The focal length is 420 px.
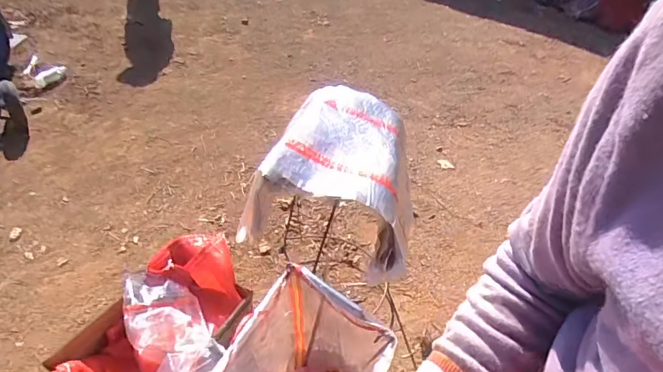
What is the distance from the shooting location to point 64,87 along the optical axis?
227.8 cm

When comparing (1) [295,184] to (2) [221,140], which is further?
(2) [221,140]

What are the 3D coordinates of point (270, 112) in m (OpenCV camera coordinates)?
(-0.340, -0.408, 2.329)

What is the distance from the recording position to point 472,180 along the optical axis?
2.048 m

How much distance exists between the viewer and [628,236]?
0.181 m

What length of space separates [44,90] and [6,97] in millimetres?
307

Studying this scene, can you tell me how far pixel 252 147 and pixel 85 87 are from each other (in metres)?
0.994

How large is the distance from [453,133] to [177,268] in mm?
1699

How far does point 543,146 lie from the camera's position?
90.21 inches

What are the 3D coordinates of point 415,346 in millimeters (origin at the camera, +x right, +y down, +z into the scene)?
(267, 512, 1341)

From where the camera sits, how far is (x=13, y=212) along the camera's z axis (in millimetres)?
1600

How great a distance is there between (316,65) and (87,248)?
1.790 metres

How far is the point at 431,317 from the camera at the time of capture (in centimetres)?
141.5

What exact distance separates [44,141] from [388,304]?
1683 millimetres

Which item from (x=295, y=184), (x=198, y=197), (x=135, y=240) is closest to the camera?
(x=295, y=184)

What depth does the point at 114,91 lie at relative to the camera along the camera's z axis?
2.215 metres

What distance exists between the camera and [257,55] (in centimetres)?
273.8

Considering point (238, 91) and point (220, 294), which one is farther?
point (238, 91)

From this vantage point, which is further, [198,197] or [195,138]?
[195,138]

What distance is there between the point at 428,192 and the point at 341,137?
93.7cm

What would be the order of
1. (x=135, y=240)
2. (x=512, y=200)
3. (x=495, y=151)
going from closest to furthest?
(x=135, y=240), (x=512, y=200), (x=495, y=151)

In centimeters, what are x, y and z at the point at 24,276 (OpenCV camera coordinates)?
(-101.2, 29.7, 138.5)

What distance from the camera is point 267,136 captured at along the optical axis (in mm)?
2185
